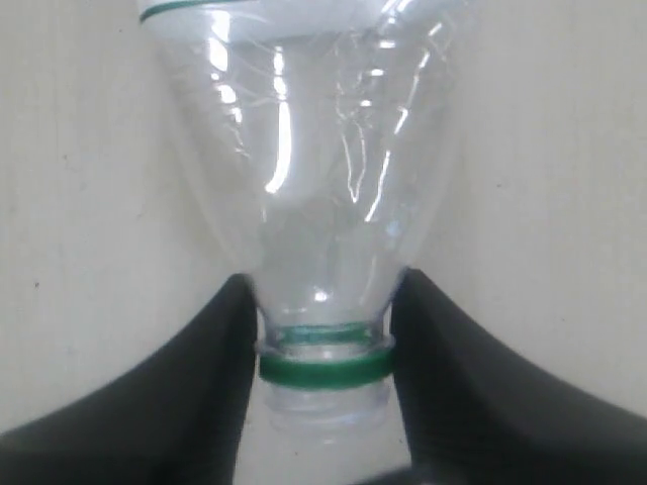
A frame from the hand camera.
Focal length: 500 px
Question: If I'm looking through this camera, how far away is the point at <320, 357>? Give it in cm. No need to be exact. Leave out the unit.
Answer: 11

Question: So how far away from us is the point at <346, 265> in this picture? Give it in cm. No need to be exact. Leave out the unit.
Answer: 13

Question: How far from the camera would you say the point at <49, 394> is? Give it in cm. No need to be exact. Leave out the unit.
Answer: 15

Question: Depth estimate for the point at <565, 335>, please. Give it in cm. No need to be exact. Leave out the unit.
Answer: 14

Question: What's the distance from my viewpoint to the point at <404, 38>? Give it in cm. No need to be exact. Leave out the unit.
Answer: 14

Question: Can you tell how far the point at <226, 217> is from the camera? Give it in cm. No need to be exact. Leave out the unit.
Answer: 14

Question: camera to the point at <326, 58> distance pls
Give it in cm. No need to be exact. Leave out the unit.
Answer: 14

